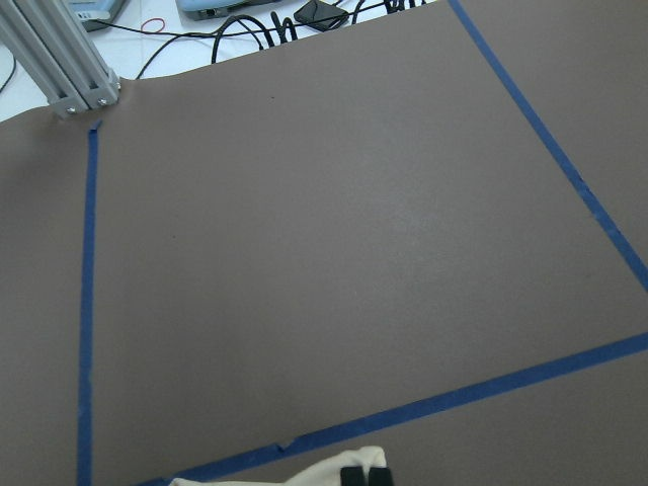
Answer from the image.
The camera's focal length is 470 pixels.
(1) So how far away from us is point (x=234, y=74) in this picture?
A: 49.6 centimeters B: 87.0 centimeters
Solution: A
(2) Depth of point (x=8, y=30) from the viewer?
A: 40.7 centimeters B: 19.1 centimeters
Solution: A
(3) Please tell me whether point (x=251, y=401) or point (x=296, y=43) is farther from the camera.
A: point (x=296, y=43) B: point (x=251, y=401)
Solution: A
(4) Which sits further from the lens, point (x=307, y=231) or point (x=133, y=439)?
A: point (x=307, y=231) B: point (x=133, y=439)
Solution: A
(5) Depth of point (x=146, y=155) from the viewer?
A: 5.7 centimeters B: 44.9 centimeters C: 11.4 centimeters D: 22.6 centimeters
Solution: B
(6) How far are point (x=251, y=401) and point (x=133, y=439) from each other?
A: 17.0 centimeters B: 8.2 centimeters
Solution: B
